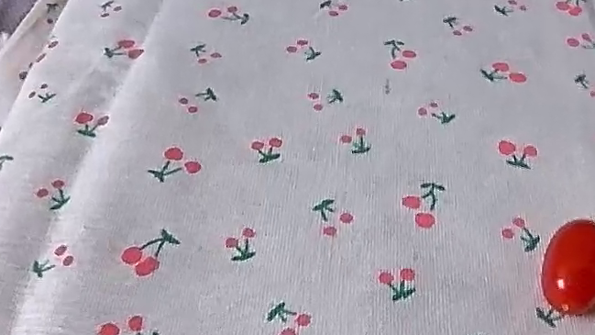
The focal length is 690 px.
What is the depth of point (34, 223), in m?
0.210
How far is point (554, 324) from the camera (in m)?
0.191
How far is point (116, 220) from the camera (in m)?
0.211
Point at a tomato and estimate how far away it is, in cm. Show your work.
Pixel: (575, 266)
Edges: (577, 219), (577, 315)
Size in pixels = 315 − 219 = 96 px
Real size ≈ 2.8 cm
Depth = focal length × real size / size in pixels = 690 × 2.8 / 96 = 20.1 cm
